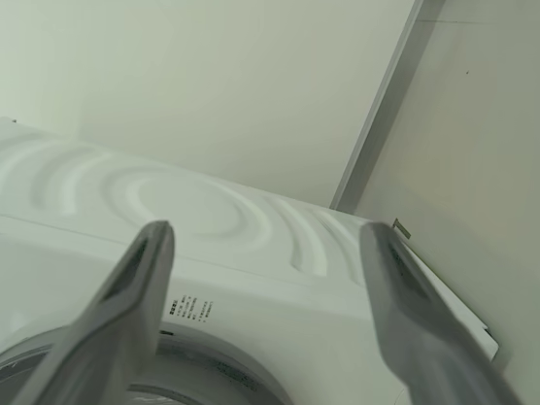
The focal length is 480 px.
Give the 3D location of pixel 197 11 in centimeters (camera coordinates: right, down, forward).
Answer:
(-15.2, -40.1, 103.3)

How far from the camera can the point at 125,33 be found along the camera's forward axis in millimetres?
1017

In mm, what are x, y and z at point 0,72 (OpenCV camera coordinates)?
(-564, -273, 1002)

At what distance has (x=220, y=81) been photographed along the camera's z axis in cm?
109.1

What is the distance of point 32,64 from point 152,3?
0.282 m

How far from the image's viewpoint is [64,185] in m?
0.663

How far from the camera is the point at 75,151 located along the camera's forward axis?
2.738ft

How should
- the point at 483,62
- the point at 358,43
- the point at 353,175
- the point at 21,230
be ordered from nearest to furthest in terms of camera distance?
the point at 21,230 < the point at 483,62 < the point at 358,43 < the point at 353,175

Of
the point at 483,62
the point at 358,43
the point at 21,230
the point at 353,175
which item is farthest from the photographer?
the point at 353,175

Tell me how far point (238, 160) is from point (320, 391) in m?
0.658

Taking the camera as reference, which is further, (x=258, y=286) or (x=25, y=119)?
(x=25, y=119)

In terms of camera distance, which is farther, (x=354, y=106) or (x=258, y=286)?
(x=354, y=106)

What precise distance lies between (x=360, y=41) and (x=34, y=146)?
73.9 centimetres

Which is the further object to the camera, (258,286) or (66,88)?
(66,88)

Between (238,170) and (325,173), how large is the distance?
0.724 feet

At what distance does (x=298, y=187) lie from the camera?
121.2 cm

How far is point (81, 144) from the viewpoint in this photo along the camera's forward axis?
2.935 ft

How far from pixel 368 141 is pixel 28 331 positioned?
1.032 m

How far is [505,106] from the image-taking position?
33.45 inches

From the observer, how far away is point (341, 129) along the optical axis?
1.191 meters

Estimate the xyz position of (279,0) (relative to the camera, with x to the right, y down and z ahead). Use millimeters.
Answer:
(19, -432, 1063)

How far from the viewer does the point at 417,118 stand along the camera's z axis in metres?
1.124

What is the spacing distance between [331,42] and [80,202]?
72.3 centimetres
